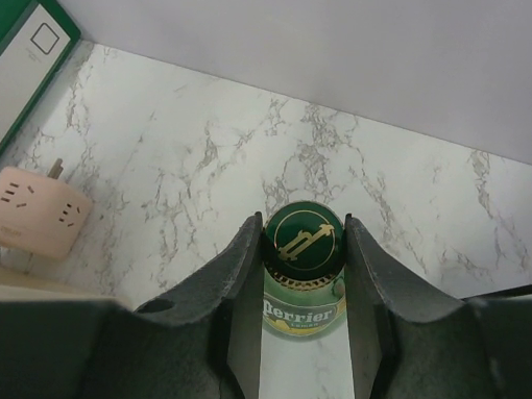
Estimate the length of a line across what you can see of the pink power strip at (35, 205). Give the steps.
Physical size ≈ 8.1 cm
Opposite edges: (14, 248), (59, 159)
Apparent size = √((59 - 14)² + (248 - 159)²) = 100 px
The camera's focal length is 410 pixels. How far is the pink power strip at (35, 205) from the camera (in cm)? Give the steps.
Depth = focal length · physical size / apparent size = 410 · 8.1 / 100 = 33.2 cm
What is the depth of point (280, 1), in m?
0.304
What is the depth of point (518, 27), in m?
0.259
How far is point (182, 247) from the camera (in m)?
0.359
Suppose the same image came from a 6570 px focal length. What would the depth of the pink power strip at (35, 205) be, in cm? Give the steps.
Depth = focal length · physical size / apparent size = 6570 · 8.1 / 100 = 532.2 cm
